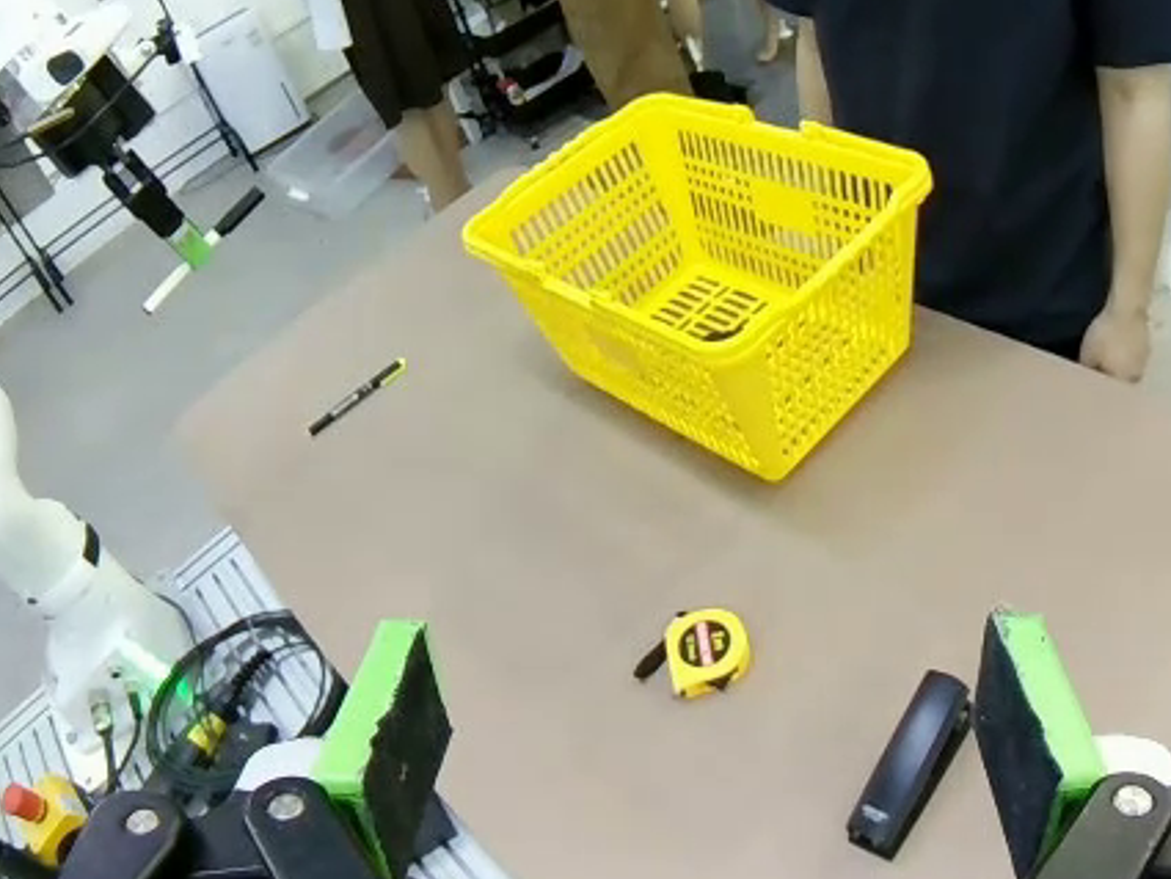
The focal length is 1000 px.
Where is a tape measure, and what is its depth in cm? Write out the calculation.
Position in the image: (703, 648)
Endpoints: (674, 690), (734, 614)
Apparent size = √((734 − 674)² + (690 − 614)²) = 97 px
Actual size ≈ 6.9 cm
Distance from the camera = focal length × actual size ÷ apparent size = 1000 × 6.9 ÷ 97 = 71.1 cm
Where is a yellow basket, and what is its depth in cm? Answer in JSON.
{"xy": [709, 260], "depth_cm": 103.4}
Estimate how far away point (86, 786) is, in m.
0.873
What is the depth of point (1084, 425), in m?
0.759
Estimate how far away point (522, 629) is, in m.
0.765
